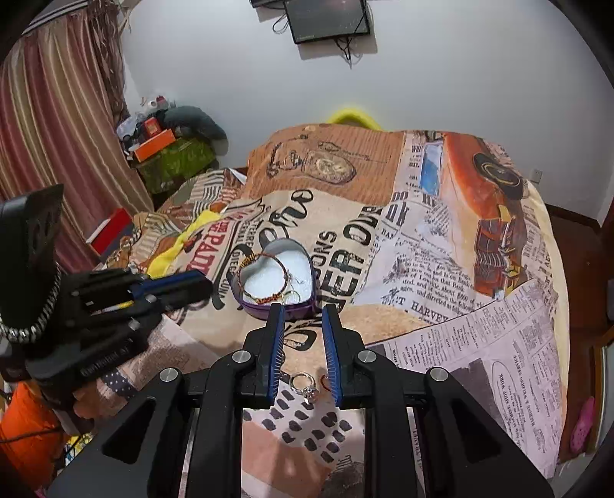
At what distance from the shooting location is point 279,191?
0.471m

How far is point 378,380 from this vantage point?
0.207ft

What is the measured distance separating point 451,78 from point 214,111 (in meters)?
1.512

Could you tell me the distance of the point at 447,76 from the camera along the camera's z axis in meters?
0.758

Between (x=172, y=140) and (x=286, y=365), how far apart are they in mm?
1544

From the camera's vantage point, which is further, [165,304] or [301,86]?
[301,86]

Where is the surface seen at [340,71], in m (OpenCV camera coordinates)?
(0.221, -0.968, 0.968)

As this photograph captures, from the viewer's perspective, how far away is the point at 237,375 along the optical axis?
70mm

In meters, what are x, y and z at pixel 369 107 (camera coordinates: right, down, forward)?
(0.382, -0.795, 1.076)

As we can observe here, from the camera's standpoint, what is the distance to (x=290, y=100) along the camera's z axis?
1194 millimetres

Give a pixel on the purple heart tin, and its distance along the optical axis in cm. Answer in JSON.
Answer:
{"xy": [303, 307], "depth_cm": 24.3}

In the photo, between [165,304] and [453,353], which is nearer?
[165,304]

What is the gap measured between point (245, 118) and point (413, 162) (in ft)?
4.092

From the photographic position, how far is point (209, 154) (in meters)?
1.586

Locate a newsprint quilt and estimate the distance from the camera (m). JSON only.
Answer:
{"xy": [441, 245], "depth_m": 0.318}

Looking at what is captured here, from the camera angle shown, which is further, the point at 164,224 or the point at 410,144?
the point at 164,224

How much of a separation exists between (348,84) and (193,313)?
1294 millimetres

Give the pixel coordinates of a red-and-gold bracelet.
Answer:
(265,276)

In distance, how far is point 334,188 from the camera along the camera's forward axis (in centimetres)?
43.9

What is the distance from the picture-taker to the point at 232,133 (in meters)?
1.486

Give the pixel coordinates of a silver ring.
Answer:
[303, 383]
